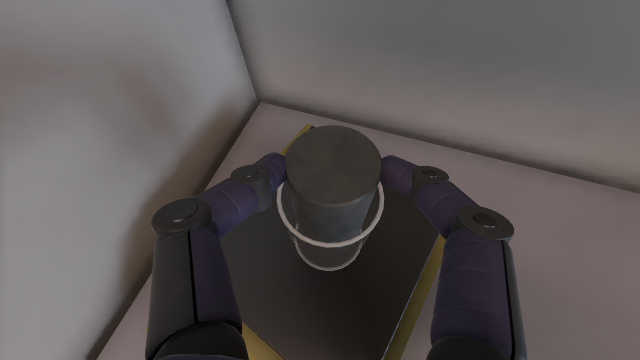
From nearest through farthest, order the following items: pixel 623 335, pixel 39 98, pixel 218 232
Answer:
pixel 218 232 < pixel 39 98 < pixel 623 335

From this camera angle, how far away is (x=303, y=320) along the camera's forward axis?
0.681ft

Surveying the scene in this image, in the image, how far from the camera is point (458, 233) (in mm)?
83

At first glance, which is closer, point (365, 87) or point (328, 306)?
point (328, 306)

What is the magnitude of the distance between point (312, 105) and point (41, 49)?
327mm

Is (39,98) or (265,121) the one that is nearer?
(39,98)

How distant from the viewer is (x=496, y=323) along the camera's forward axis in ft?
0.18

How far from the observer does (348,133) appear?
138mm

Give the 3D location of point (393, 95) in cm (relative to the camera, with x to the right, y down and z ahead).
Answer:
(11.0, -12.7, 36.4)

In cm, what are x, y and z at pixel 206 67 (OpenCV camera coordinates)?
(-15.0, -14.9, 32.0)

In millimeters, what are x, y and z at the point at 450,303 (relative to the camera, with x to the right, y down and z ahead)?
(33, 32, 62)

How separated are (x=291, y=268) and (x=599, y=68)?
378 millimetres

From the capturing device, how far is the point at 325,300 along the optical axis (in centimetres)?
21.5

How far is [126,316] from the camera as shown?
0.28 metres

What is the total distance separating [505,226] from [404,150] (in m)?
0.33

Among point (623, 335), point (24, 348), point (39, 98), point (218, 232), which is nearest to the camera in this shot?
point (218, 232)

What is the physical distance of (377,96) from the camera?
37.5 cm

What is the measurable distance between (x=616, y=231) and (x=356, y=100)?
1.299 feet

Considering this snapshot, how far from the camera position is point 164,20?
24.8 centimetres

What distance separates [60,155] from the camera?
196 millimetres

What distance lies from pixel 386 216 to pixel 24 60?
30.6 centimetres

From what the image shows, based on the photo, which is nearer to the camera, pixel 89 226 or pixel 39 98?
pixel 39 98

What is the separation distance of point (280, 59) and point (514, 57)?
0.30 metres
